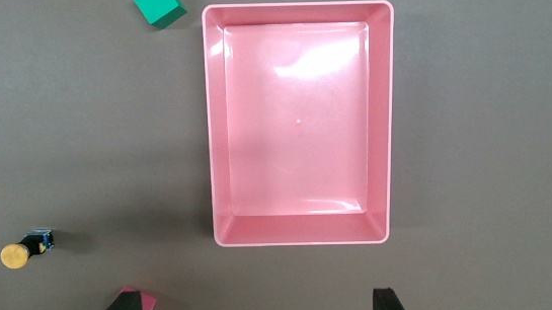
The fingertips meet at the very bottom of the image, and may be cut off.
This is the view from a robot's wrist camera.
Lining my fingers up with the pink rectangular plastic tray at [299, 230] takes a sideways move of 37 mm right.
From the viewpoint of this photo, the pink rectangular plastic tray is 583 mm away.
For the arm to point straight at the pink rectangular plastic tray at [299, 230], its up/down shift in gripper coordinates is 104 mm down.
